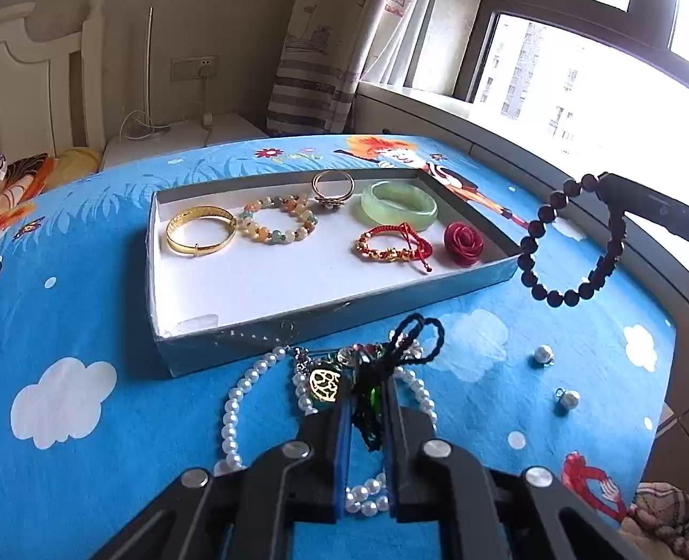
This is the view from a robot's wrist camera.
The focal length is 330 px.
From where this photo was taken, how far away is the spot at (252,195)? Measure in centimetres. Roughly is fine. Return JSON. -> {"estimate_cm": 29}
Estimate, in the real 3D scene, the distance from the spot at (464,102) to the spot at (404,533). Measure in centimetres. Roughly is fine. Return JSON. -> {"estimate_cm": 113}
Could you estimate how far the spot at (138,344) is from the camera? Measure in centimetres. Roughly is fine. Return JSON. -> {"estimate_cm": 17}
